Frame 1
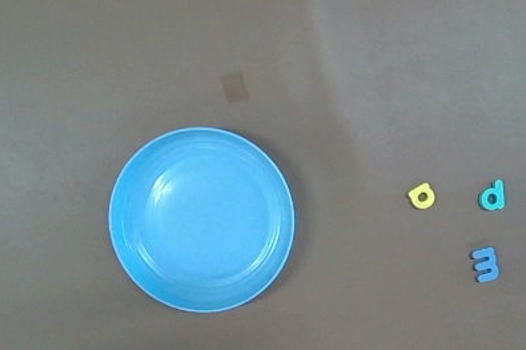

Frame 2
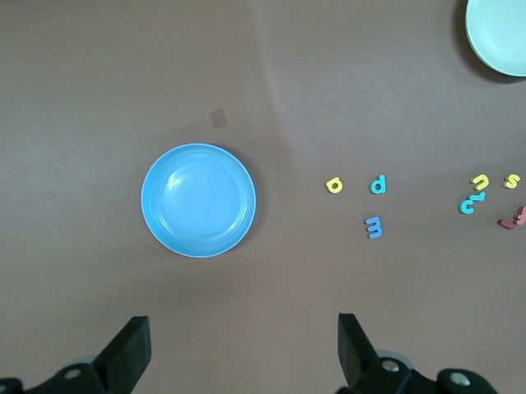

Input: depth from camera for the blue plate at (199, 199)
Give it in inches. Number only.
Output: 22.3
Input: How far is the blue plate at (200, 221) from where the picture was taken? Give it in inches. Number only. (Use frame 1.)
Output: 22.3
